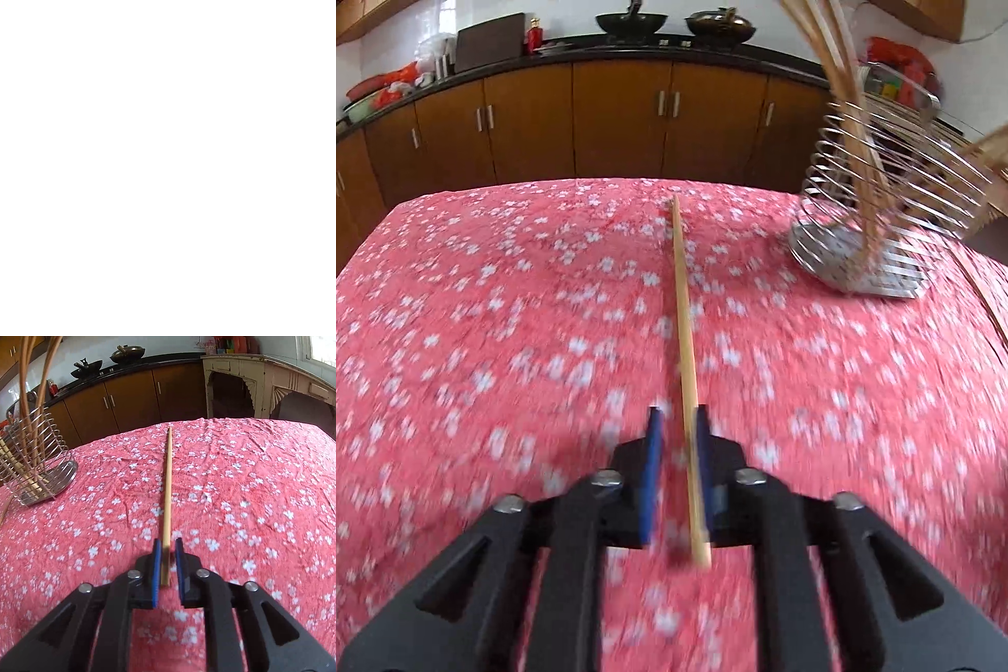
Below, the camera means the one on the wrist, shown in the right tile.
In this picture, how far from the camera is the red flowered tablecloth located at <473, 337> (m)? 0.156 metres
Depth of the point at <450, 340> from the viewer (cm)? 15.3 centimetres
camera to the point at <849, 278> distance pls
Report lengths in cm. 20.2 centimetres
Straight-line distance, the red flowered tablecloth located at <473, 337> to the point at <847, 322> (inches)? 9.1 inches
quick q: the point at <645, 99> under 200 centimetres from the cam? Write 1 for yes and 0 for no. 1
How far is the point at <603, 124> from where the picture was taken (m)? 1.034 metres
